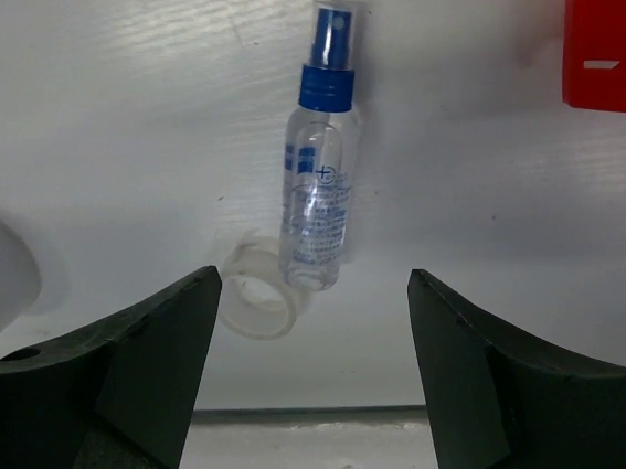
How far from the camera would you say the bottle @ (314,276) is (millimeters)? Roughly is fine.
=> 222 millimeters, roughly.
Pixel (147,278) — depth (millimeters)? Roughly is fine.
=> Depth: 275 millimeters.
Give me the range from the camera to pixel (203,52). Report lengths in millimeters. Roughly is fine.
=> Around 200 millimeters.
Camera distance of pixel (285,68) (millimeters)? Roughly is fine.
=> 197 millimeters.
